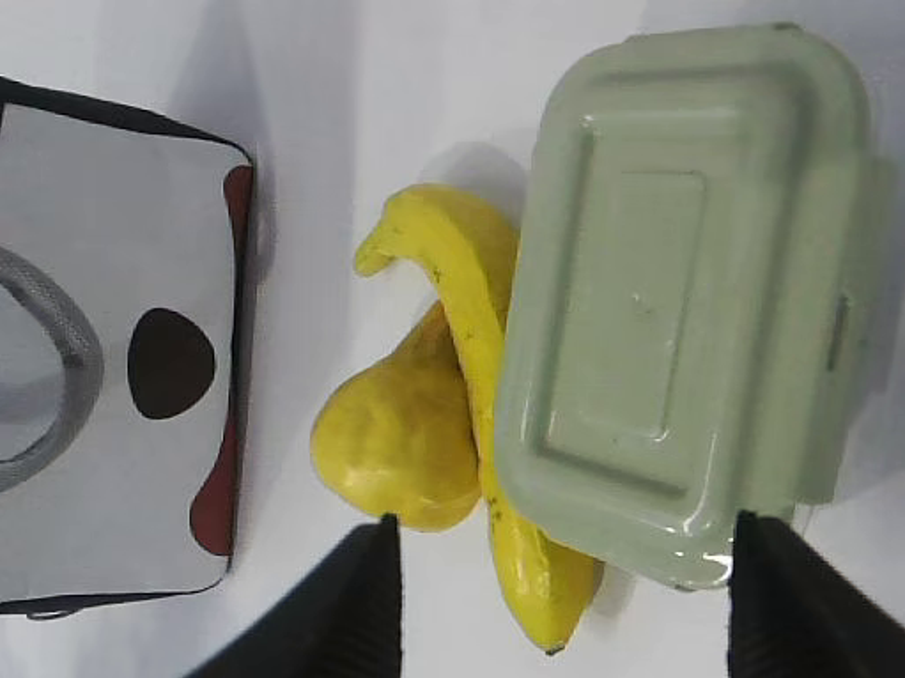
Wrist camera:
Tell me the gap between the fingertips and the banana located at [441, 229]. Answer in inches. A rough figure will do. Return JSON. Answer: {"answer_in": 8}
